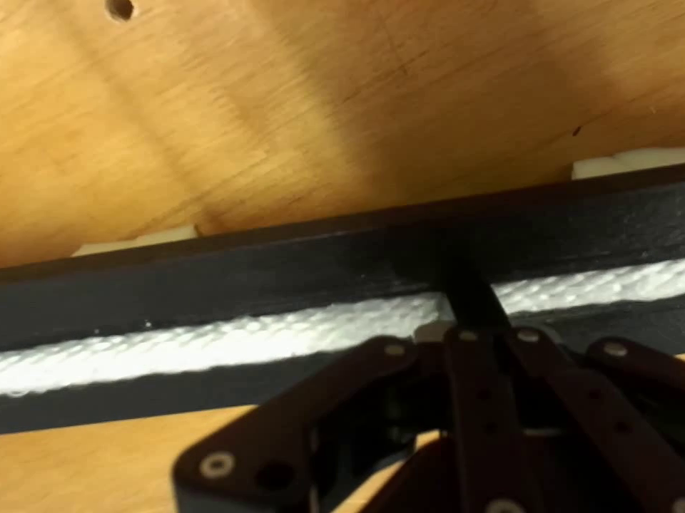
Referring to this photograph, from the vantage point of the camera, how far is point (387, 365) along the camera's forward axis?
11.3 centimetres

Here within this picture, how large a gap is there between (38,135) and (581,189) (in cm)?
20.4

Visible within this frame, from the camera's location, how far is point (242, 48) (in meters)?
0.193

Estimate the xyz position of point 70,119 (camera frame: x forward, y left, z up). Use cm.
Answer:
(21.2, 10.6, 5.4)

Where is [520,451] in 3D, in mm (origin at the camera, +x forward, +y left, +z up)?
(78, -27, -30)

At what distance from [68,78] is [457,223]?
0.155 meters

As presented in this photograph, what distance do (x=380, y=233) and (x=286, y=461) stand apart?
89mm

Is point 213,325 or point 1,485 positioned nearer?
point 213,325

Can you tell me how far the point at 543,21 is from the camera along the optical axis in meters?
0.179

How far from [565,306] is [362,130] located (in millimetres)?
99

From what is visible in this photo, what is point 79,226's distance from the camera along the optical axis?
0.772ft

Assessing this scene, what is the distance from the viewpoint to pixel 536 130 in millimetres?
198

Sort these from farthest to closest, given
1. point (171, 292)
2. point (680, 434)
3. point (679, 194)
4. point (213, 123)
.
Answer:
point (213, 123), point (171, 292), point (679, 194), point (680, 434)

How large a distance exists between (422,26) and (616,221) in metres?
0.094

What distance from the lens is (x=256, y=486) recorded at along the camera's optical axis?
8.5 cm

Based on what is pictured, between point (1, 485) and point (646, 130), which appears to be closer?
point (646, 130)

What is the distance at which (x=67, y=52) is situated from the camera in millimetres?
199

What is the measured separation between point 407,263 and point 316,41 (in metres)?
0.088

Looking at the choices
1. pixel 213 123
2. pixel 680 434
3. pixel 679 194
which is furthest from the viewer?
pixel 213 123

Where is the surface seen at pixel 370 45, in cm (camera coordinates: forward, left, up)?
(18.8, -1.0, 7.6)

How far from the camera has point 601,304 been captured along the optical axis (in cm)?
17.0

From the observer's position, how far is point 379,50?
0.189m
